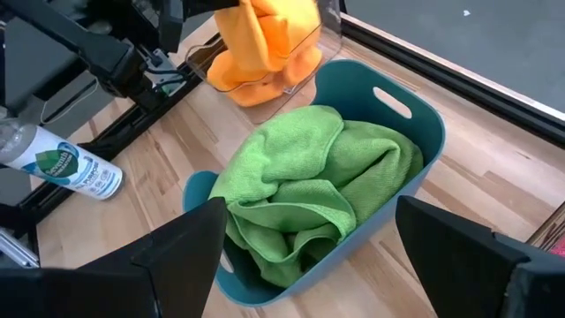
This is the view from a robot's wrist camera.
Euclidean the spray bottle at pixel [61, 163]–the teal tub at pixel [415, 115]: 534 millimeters
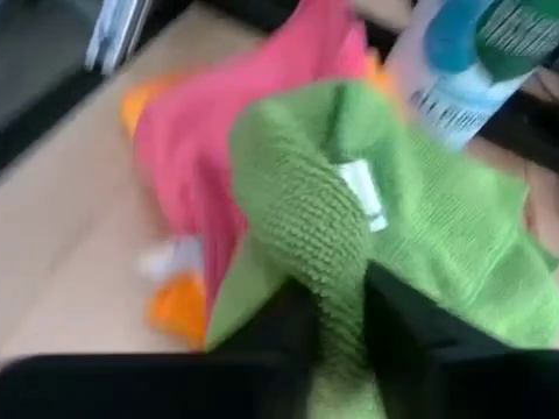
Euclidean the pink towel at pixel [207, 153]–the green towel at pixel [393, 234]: 94 millimeters
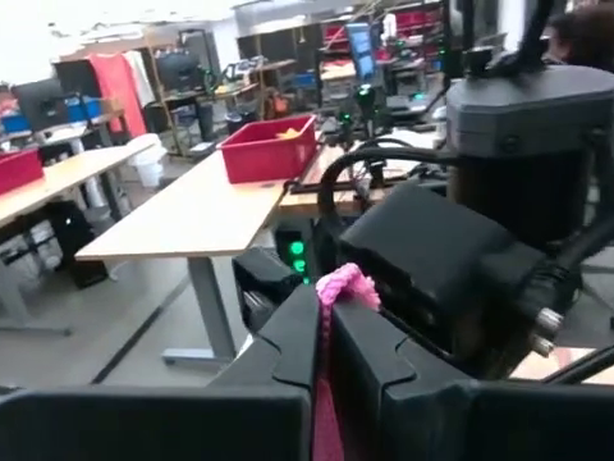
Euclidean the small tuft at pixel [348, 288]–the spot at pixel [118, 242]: 1795 millimeters
